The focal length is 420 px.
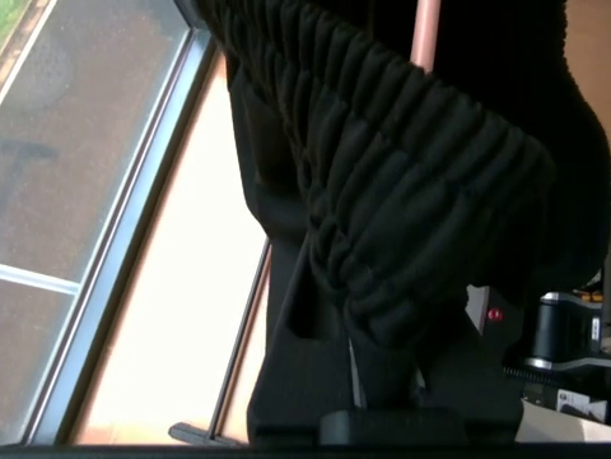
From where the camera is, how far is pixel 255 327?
120.9 cm

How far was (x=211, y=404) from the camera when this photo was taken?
3.818ft

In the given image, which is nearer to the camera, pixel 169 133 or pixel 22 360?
pixel 22 360

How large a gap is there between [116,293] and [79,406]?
0.332 meters

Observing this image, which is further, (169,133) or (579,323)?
(169,133)

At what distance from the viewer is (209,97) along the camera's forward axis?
149.8 centimetres

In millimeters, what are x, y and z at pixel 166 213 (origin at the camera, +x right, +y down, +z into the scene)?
(-452, -53, 1380)

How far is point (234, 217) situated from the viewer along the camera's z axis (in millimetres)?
1328

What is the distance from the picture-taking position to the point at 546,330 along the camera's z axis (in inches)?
34.28

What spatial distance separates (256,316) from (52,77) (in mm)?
816

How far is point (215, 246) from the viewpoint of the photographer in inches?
51.51

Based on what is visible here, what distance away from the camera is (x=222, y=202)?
1.354 metres

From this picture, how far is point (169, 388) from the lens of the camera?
1.202 meters

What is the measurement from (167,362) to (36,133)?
69.9cm

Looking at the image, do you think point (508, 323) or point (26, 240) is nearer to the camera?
point (508, 323)

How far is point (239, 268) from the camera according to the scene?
1.272 metres

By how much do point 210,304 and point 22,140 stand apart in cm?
63.0

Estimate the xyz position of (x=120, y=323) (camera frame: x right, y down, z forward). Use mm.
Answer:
(-562, 285, 1292)

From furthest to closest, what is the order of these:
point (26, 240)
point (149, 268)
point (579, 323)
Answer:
point (149, 268) > point (26, 240) > point (579, 323)

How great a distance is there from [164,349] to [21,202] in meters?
0.543

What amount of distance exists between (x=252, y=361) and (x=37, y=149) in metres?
0.779

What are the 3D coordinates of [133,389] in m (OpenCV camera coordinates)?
(-0.497, 0.463, 1.221)

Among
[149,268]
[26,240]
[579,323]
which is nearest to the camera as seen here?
[579,323]
